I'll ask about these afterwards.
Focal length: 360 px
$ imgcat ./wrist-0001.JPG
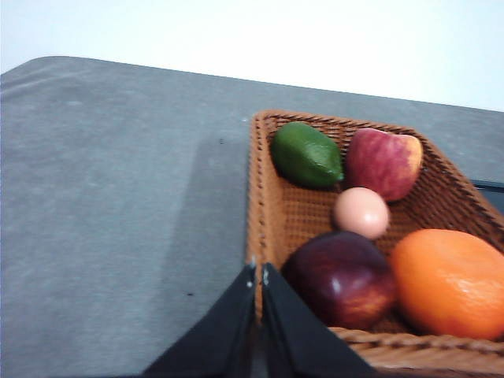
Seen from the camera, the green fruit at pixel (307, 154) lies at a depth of 34.8 cm.
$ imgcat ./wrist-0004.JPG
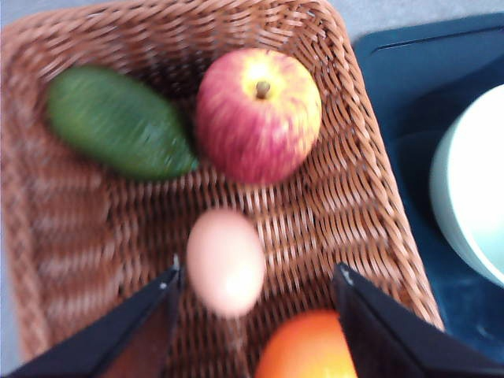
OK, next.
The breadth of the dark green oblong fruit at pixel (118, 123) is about 4.8 cm.
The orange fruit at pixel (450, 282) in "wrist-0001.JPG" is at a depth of 20.7 cm.
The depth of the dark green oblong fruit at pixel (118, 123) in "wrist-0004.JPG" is 18.3 cm.
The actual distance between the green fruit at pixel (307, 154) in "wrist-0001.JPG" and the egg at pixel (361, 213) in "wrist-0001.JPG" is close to 8.7 cm.
